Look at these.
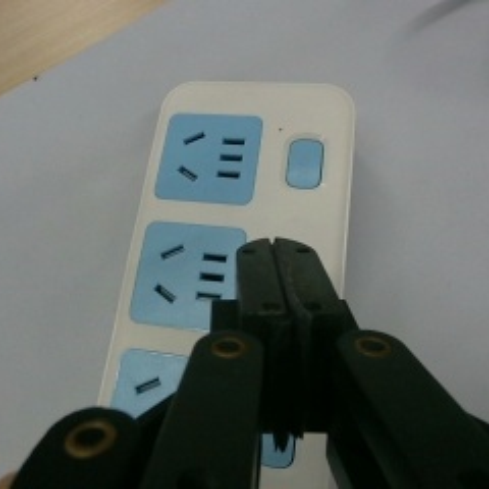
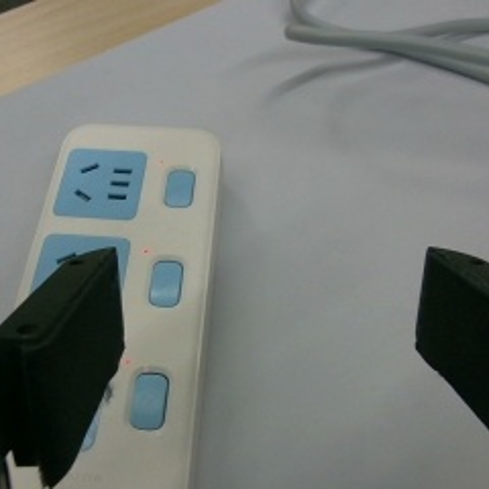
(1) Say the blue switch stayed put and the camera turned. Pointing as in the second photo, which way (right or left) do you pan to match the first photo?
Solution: Left
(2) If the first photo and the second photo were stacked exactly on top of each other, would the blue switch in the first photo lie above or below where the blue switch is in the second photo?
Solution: Above
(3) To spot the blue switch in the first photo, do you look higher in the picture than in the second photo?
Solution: Yes
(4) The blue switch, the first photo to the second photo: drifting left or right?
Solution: Left
